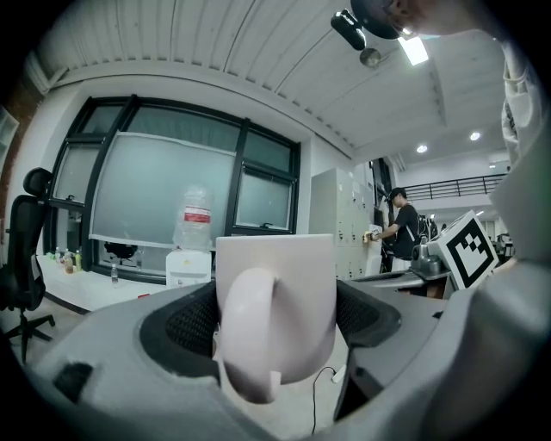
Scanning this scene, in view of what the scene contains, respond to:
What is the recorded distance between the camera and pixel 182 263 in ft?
2.271

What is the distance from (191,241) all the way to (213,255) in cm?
72.9

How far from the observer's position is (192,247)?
79.2cm

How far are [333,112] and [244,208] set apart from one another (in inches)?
75.48

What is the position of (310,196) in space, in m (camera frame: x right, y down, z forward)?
(0.454, -0.311, 1.648)

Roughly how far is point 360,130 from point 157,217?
3.122m

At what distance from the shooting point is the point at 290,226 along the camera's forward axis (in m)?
1.825

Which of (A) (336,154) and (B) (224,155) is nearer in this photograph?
(B) (224,155)

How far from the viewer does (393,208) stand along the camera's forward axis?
207.0 cm

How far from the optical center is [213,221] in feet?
4.531

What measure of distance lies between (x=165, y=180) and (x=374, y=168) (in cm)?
521.3

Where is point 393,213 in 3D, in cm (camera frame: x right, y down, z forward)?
(234.9, -14.7, 205.7)

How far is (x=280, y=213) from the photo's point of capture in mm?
1812

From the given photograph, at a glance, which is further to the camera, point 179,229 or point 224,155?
point 224,155

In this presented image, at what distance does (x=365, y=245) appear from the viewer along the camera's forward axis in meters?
1.579

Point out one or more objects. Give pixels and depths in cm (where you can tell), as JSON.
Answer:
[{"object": "cup", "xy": [280, 319]}, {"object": "dispenser", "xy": [188, 266], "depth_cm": 70.8}]

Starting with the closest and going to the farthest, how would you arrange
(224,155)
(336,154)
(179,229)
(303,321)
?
(303,321)
(179,229)
(224,155)
(336,154)

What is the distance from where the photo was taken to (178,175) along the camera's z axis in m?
1.181
